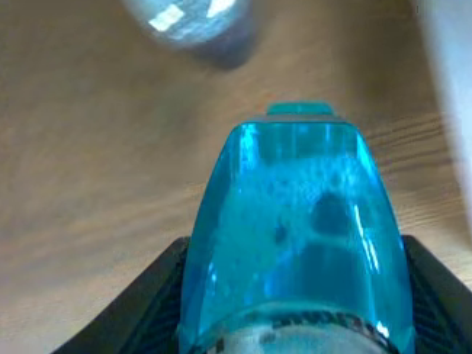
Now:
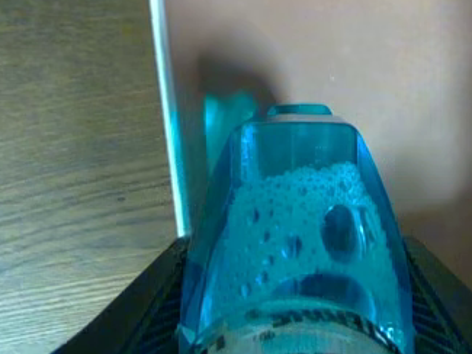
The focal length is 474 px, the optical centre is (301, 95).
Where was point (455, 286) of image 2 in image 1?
on the gripper
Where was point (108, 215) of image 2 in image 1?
[383, 164]
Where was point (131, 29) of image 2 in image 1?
[386, 23]
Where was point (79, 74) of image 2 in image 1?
[352, 60]
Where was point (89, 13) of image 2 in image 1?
[355, 14]
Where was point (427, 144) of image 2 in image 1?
out of view
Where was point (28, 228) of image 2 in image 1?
hidden
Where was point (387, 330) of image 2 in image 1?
on the gripper
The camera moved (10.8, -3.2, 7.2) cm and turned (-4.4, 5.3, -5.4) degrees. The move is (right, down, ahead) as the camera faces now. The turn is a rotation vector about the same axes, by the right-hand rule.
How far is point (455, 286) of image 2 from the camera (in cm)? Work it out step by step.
Match in image 1: it moves with the camera, so can't triangulate
Depth: about 7.1 cm
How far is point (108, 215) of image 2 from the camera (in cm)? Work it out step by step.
Match in image 1: (383, 164)
Lens distortion: small
Corrected for the turn = (383, 164) rotated by (4.4, -5.3, 5.4) degrees = (333, 132)
Disparity in x = 333 - 108 = 225 px
Pixels from centre = 333 - 301 = 32 px
Depth = (focal length * move right - pixels from centre * move ahead) / disparity = (474 * 10.8 - 32 * 7.2) / 225 = (5119.2 - 230.4) / 225 = 4888.8 / 225 = 21.7 cm
